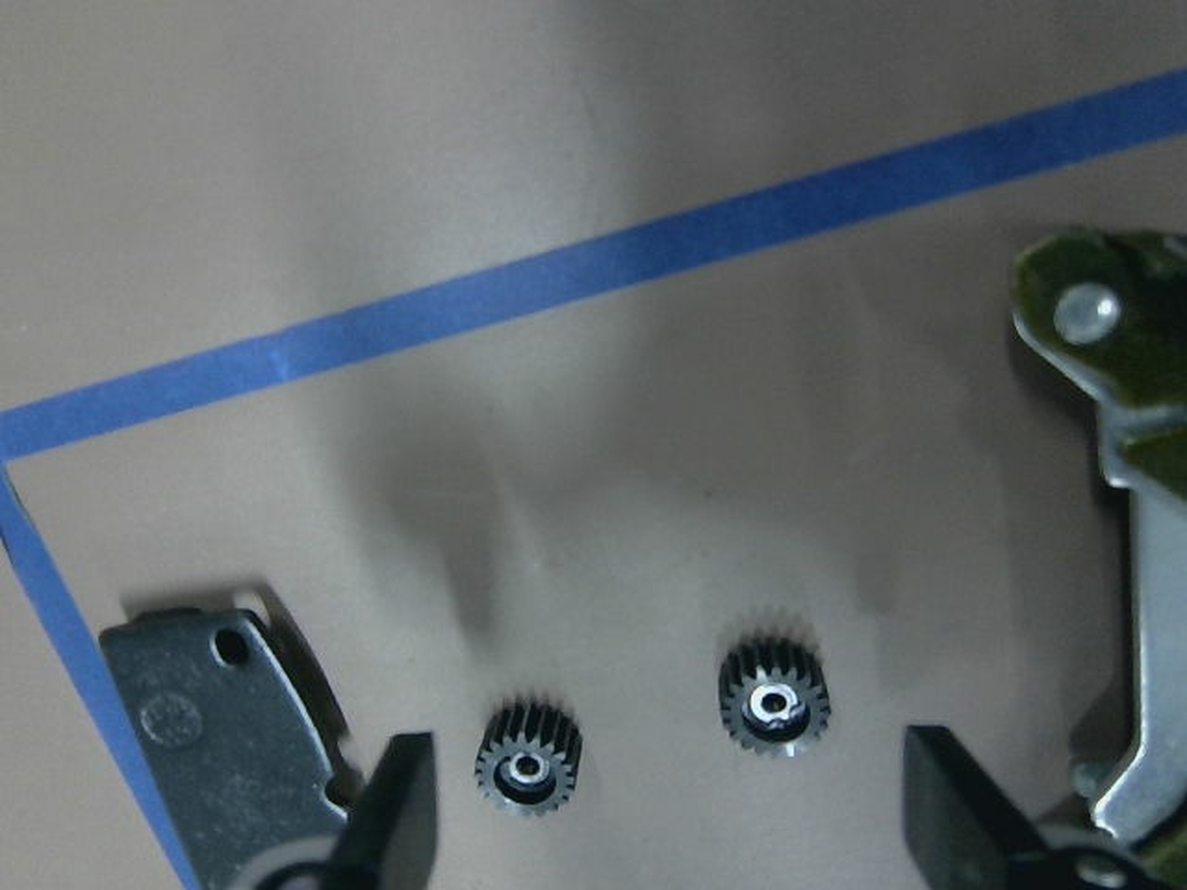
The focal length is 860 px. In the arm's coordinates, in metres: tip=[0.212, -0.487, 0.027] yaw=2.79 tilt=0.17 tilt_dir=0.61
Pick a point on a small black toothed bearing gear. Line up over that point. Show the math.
Small black toothed bearing gear: pixel (529, 755)
Where the gripper would land: (668, 696)
Gap right in the image ≈ -0.029 m
Gap up in the image ≈ -0.014 m
Image right, in the arm's axes = (cos(yaw), sin(yaw)) = (cos(2.79), sin(2.79)) = (-0.939, 0.344)
Image up, in the arm's axes = (-sin(yaw), cos(yaw)) = (-0.344, -0.939)
Move = gap right × image right + gap up × image up = -0.029 × (-0.939, 0.344) + (-0.014) × (-0.344, -0.939) = (0.032, 0.003) m
New position = tip + move = (0.212, -0.487) + (0.032, 0.003) = (0.244, -0.484) m
Length of the move = √(0.032² + 0.003²) = 0.032 m
Lined up before moving (within 0.02 m)? 0.032 ≥ 0.02, so no
